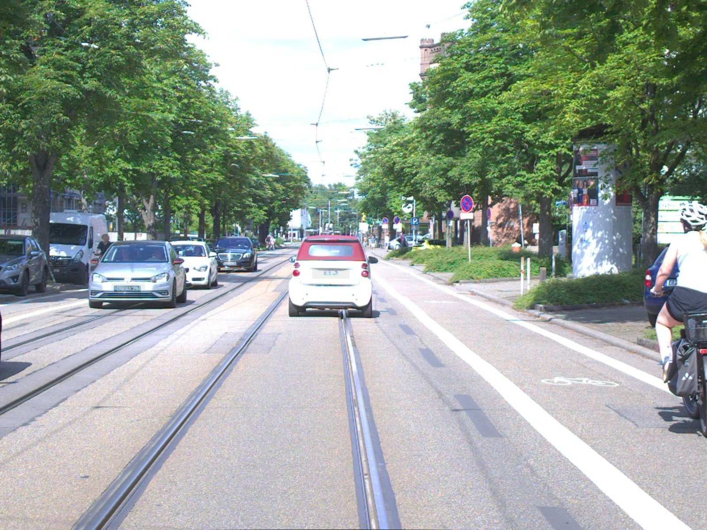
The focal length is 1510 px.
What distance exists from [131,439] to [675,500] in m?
4.09

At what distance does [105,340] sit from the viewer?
70.5 feet

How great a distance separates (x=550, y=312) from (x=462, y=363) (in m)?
13.2

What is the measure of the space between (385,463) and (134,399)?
4.42 meters

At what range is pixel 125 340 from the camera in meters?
21.5

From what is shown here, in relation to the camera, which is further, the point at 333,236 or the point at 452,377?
the point at 333,236

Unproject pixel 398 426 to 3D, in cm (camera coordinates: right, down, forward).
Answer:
(37, 130, 1223)

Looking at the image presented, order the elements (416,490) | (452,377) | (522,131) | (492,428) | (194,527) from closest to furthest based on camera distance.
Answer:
(194,527) < (416,490) < (492,428) < (452,377) < (522,131)

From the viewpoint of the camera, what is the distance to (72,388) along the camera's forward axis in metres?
14.6

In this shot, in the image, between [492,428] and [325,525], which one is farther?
[492,428]

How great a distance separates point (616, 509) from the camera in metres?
8.83

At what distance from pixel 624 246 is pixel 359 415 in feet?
87.4

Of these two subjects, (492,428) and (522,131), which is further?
(522,131)

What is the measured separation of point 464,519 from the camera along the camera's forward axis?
27.0 ft

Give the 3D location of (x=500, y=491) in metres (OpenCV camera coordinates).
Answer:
(0.89, 1.36, 9.13)

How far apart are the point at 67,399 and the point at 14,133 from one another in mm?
29697

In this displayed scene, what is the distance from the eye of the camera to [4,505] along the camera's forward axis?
330 inches

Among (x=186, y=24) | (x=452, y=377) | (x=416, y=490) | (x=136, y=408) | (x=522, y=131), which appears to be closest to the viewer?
(x=416, y=490)

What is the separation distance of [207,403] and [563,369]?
5732mm

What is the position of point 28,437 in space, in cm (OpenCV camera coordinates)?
(-242, 128, 1126)

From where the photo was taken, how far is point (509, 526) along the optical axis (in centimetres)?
812

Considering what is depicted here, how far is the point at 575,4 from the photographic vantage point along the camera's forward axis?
23.9m

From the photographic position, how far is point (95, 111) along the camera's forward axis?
47.2 metres
